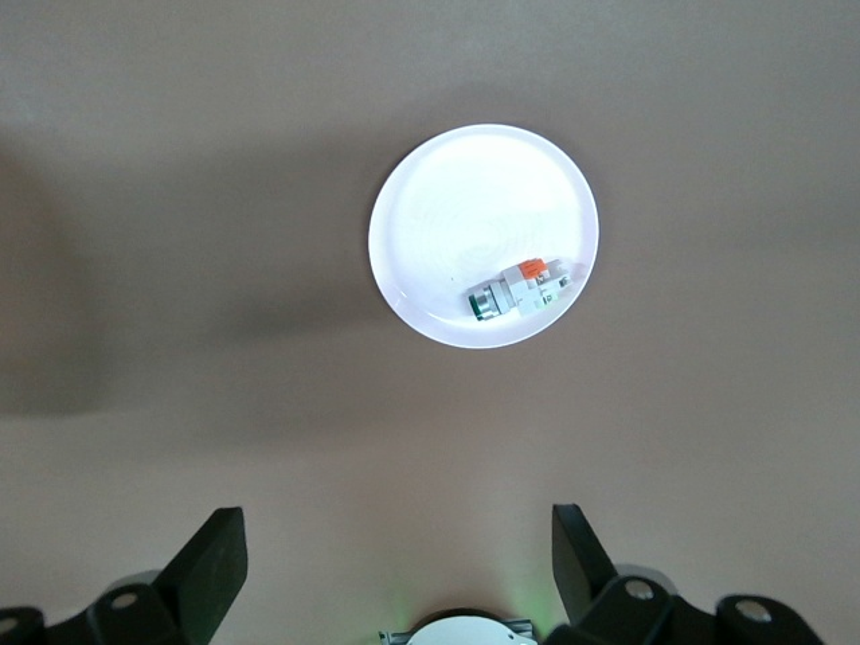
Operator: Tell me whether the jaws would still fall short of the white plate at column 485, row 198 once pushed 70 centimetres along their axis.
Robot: No
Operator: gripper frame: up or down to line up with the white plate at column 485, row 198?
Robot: Up
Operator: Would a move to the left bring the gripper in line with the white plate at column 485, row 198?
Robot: No
